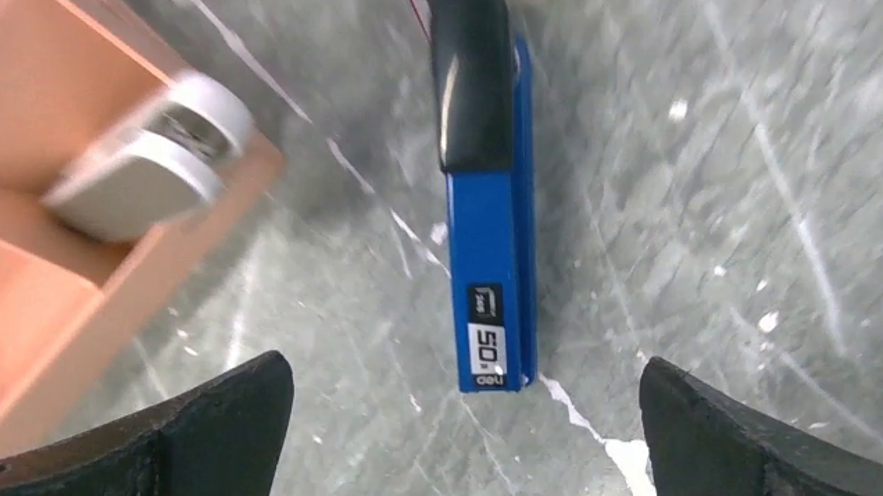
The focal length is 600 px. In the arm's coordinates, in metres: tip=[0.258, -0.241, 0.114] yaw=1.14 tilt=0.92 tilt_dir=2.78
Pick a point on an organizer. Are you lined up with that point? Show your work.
Organizer: pixel (29, 300)
Where the gripper would land, going straight down: (491, 347)
Gap right in the picture ~ -0.195 m
Gap up in the picture ~ 0.016 m
Picture right, in the arm's axes = (cos(yaw), sin(yaw)) = (cos(1.14), sin(1.14)) = (0.418, 0.909)
Picture up, in the arm's axes = (-sin(yaw), cos(yaw)) = (-0.909, 0.418)
Move = gap right * picture right + gap up * picture up = -0.195 * (0.418, 0.909) + 0.016 * (-0.909, 0.418) = (-0.096, -0.171) m
Target = tip + move = (0.258, -0.241) + (-0.096, -0.171) = (0.162, -0.412) m
Length of the move = sqrt((-0.096)**2 + (-0.171)**2) = 0.196 m
Lined up (within 0.02 m)? 0.196 >= 0.02, so no
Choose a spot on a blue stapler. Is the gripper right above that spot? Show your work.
Blue stapler: pixel (479, 50)
Where the gripper would land, going straight down: (491, 347)
Gap right in the picture ~ -0.002 m
Gap up in the picture ~ 0.100 m
Picture right, in the arm's axes = (cos(yaw), sin(yaw)) = (cos(1.14), sin(1.14)) = (0.418, 0.909)
Picture up, in the arm's axes = (-sin(yaw), cos(yaw)) = (-0.909, 0.418)
Move = gap right * picture right + gap up * picture up = -0.002 * (0.418, 0.909) + 0.100 * (-0.909, 0.418) = (-0.092, 0.040) m
Target = tip + move = (0.258, -0.241) + (-0.092, 0.040) = (0.166, -0.201) m
Length of the move = sqrt((-0.092)**2 + 0.040**2) = 0.100 m
Lined up (within 0.02 m)? 0.100 >= 0.02, so no
